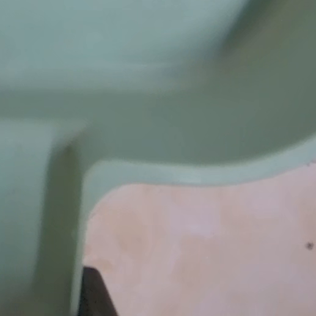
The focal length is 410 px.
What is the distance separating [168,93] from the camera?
0.11 m

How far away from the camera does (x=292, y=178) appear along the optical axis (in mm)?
125

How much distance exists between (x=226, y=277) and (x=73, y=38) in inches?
2.97

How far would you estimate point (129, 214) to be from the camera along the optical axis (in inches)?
4.78

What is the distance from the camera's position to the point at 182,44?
0.11 m

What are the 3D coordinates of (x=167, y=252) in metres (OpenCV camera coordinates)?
(0.001, 0.024, 0.128)

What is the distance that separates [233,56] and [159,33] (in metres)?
0.02

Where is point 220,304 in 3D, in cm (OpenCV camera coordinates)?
(1.4, 3.7, 13.7)

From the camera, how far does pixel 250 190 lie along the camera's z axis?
0.12 metres

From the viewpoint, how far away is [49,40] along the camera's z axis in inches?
3.84

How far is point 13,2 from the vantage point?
9.1 cm

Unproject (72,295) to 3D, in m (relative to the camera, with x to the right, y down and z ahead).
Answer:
(-0.016, 0.024, 0.082)

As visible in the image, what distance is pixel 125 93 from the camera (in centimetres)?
10.7

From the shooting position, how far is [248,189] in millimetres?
124
